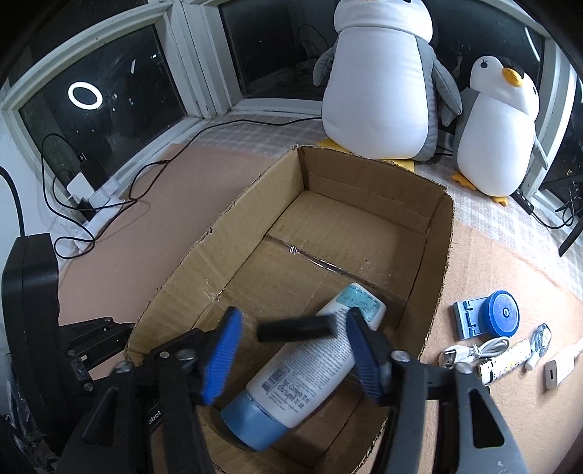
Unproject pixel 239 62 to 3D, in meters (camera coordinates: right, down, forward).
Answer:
(-0.128, -0.462, 0.389)

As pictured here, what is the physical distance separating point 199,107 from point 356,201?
1.624ft

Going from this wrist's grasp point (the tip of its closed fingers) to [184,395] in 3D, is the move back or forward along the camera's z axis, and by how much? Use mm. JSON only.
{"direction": "back", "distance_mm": 76}

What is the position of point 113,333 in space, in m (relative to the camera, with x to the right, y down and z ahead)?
(-0.137, 0.062, 0.124)

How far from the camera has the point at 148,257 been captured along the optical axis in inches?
9.93

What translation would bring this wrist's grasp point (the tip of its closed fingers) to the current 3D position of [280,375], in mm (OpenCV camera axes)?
(-9, 42, 1)

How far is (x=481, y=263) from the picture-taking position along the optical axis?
0.604 ft

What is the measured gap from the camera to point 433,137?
23.4cm

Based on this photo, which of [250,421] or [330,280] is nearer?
[250,421]

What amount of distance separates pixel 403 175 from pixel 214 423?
10.29 inches

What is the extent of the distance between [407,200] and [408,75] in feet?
0.520

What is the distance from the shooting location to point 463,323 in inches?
6.04

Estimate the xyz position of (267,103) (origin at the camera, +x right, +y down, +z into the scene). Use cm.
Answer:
(-5.8, -34.6, 43.8)

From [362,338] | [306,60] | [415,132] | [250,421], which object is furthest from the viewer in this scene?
[306,60]

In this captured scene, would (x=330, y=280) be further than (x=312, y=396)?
Yes

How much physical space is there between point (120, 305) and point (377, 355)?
0.950ft

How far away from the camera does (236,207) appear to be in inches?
7.31

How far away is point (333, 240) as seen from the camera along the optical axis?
0.218 metres

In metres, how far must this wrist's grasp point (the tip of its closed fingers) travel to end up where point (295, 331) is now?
0.022

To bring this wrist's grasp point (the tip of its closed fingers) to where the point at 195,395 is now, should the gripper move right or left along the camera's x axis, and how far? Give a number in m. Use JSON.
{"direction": "left", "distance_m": 0.033}

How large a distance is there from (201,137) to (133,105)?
20.2 cm

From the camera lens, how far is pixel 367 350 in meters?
0.077

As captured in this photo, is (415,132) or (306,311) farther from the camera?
(415,132)

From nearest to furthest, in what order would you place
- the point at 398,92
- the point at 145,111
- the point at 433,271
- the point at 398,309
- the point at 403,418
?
the point at 403,418 < the point at 433,271 < the point at 398,309 < the point at 398,92 < the point at 145,111

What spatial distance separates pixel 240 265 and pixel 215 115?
48.1 cm

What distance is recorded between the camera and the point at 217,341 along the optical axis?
8.4cm

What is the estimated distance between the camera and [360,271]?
0.195m
